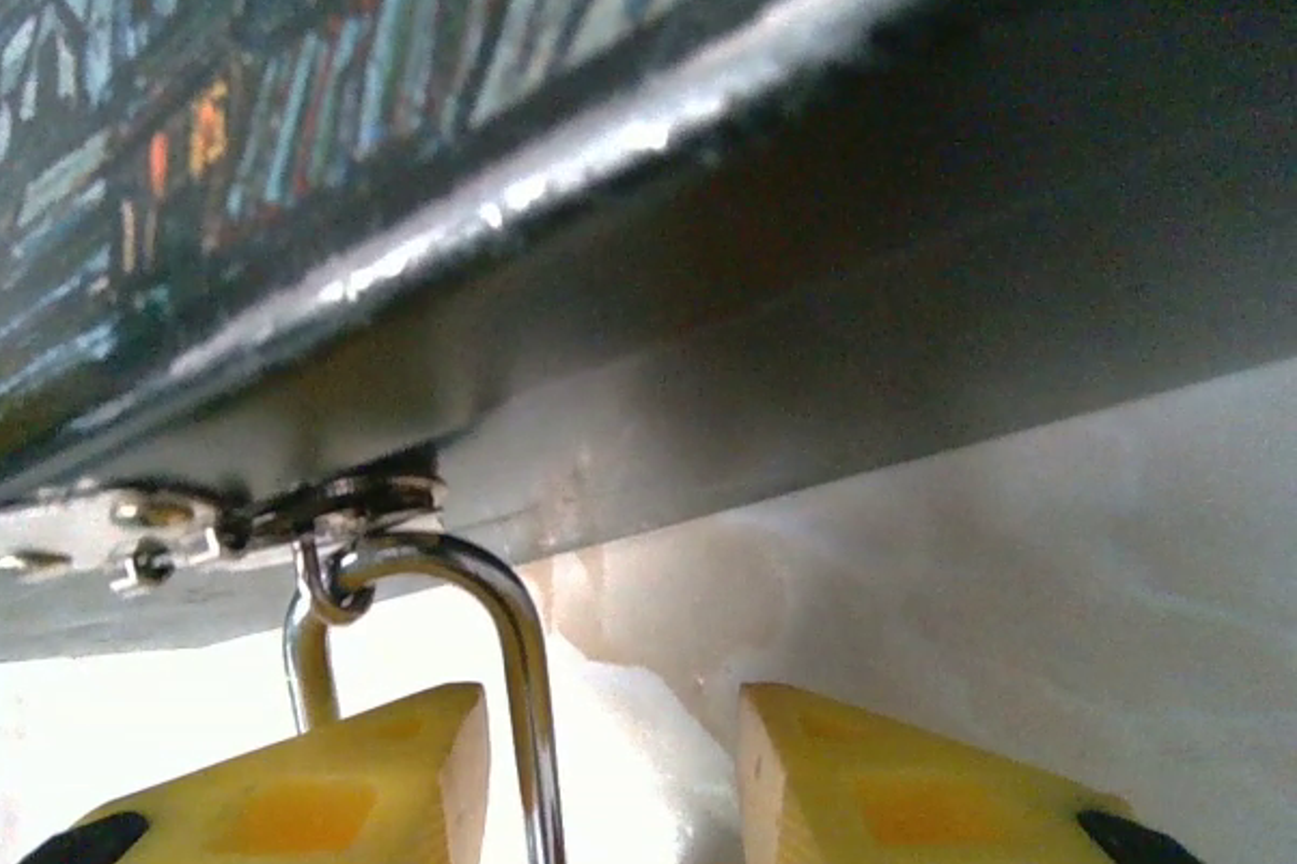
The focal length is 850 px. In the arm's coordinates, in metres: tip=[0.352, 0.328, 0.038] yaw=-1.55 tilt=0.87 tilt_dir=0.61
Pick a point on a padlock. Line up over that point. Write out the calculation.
Padlock: at (528, 712)
Spot straight below the gripper: (717, 705)
Error right in the picture ≈ -0.006 m
Error up in the picture ≈ 0.002 m
Picture right, in the arm's axes = (cos(yaw), sin(yaw)) = (cos(-1.55), sin(-1.55)) = (0.021, -1.000)
Picture up, in the arm's axes = (-sin(yaw), cos(yaw)) = (1.000, 0.021)
Move = error right × picture right + error up × picture up = -0.006 × (0.021, -1.000) + 0.002 × (1.000, 0.021) = (0.002, 0.006) m
Goal = tip + move = (0.352, 0.328) + (0.002, 0.006) = (0.354, 0.334) m
Length of the move = √(0.002² + 0.006²) = 0.006 m
Already lined up (within 0.02 m)? 0.006 < 0.02, so yes
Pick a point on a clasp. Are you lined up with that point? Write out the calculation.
Clasp: at (330, 507)
Spot straight below the gripper: (717, 705)
Error right in the picture ≈ -0.002 m
Error up in the picture ≈ 0.020 m
Picture right, in the arm's axes = (cos(yaw), sin(yaw)) = (cos(-1.55), sin(-1.55)) = (0.021, -1.000)
Picture up, in the arm's axes = (-sin(yaw), cos(yaw)) = (1.000, 0.021)
Move = error right × picture right + error up × picture up = -0.002 × (0.021, -1.000) + 0.020 × (1.000, 0.021) = (0.020, 0.002) m
Goal = tip + move = (0.352, 0.328) + (0.020, 0.002) = (0.372, 0.330) m
Length of the move = √(0.020² + 0.002²) = 0.02010 m
Lined up (within 0.02 m)? 0.02010 ≥ 0.02, so no
